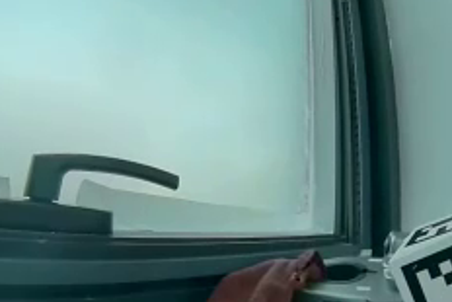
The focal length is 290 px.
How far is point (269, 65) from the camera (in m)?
0.427
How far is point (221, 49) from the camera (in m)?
0.369
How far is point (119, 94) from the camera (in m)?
0.280
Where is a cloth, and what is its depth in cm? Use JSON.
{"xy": [265, 285], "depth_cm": 24.8}
